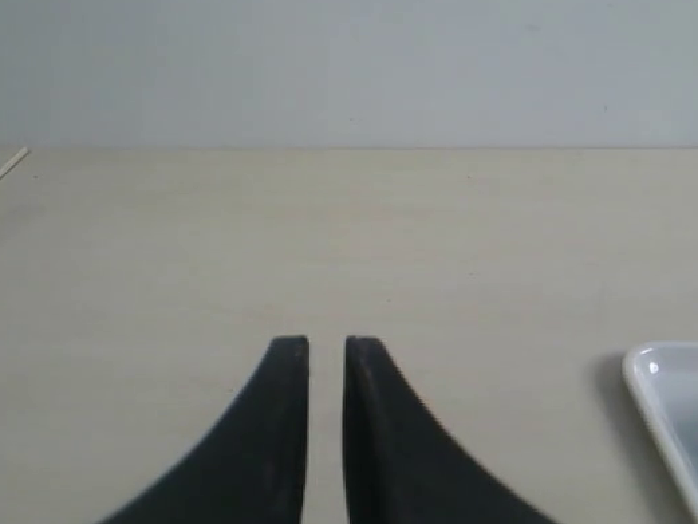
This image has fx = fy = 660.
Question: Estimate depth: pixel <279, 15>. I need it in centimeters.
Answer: 60.3 centimeters

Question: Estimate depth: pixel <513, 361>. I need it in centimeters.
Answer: 41.6 centimeters

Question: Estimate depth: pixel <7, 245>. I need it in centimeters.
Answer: 53.9 centimeters

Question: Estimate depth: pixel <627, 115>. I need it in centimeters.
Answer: 65.3 centimeters

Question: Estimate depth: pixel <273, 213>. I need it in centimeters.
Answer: 57.4 centimeters

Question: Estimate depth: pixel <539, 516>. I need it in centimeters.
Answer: 7.0 centimeters

